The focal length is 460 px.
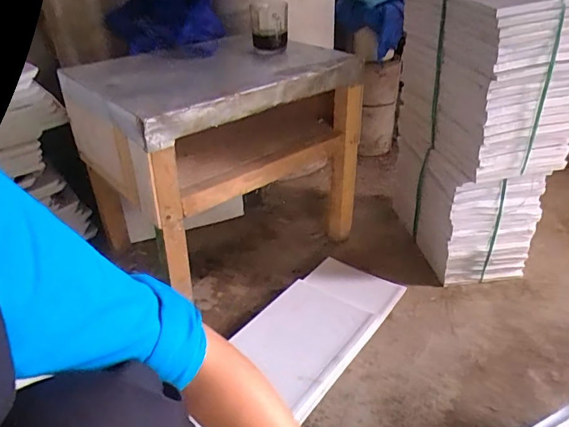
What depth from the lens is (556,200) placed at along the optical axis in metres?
1.07

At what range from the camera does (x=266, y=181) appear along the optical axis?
73.9 cm

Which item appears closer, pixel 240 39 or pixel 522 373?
pixel 522 373

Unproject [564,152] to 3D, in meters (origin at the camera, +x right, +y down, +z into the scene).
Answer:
(0.437, -0.095, 0.716)

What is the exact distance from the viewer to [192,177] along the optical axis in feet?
2.53

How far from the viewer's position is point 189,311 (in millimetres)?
346

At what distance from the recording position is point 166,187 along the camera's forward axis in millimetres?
649

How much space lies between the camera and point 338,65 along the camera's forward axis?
771 millimetres

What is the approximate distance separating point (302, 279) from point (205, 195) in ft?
0.84

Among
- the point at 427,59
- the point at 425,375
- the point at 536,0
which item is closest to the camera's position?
the point at 536,0

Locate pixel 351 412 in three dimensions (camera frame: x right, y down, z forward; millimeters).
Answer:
(93, 276, 641)

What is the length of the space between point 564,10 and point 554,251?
0.50 metres

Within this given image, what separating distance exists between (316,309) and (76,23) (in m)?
0.85

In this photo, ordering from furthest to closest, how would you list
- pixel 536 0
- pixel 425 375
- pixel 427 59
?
pixel 427 59 > pixel 425 375 > pixel 536 0

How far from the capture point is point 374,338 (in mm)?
751

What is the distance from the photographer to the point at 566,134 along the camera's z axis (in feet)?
2.30

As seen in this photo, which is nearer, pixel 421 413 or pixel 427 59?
pixel 421 413

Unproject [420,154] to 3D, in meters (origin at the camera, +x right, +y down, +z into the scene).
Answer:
(0.262, -0.114, 0.884)

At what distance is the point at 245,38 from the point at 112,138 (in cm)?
33.2

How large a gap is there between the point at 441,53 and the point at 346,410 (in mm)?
559

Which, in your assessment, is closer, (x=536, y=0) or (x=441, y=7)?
(x=536, y=0)

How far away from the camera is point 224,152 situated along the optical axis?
759mm

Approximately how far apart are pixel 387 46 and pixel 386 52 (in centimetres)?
1.9
